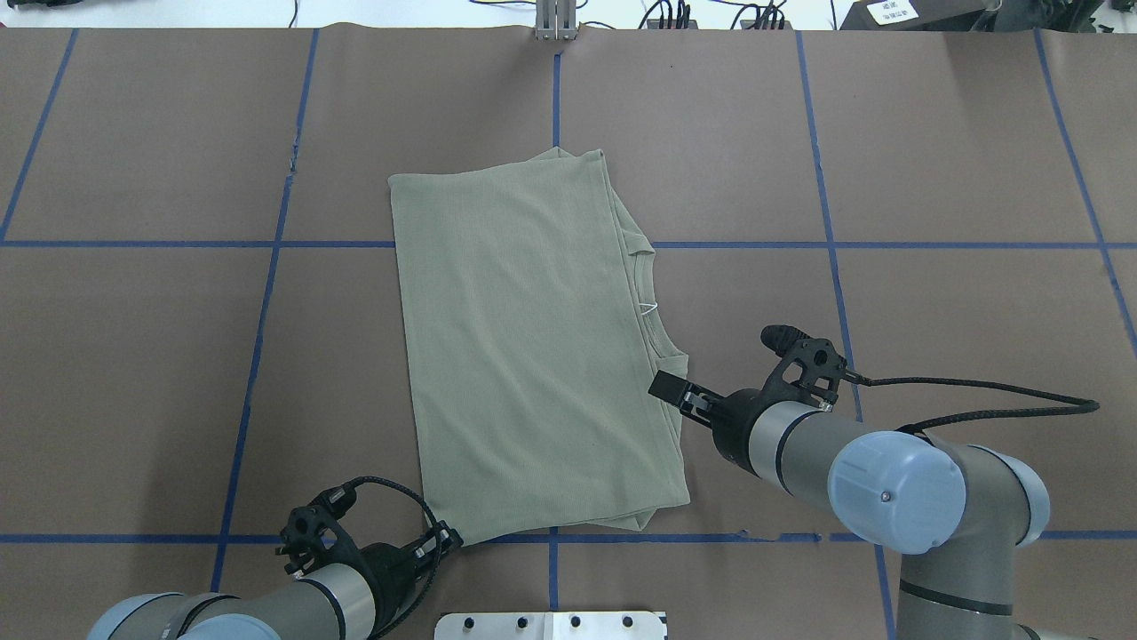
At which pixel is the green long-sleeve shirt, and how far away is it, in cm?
(536, 347), 83.2 cm
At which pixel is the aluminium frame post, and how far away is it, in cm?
(556, 20), 99.3 cm
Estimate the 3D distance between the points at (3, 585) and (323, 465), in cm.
38.1
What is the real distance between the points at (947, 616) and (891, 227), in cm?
61.5
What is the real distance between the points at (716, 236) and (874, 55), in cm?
44.6
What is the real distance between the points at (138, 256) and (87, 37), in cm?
43.7
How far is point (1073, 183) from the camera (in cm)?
94.2
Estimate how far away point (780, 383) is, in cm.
54.9
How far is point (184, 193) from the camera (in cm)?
92.7
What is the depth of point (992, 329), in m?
0.857
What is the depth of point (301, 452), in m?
0.791
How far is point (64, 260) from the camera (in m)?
0.883
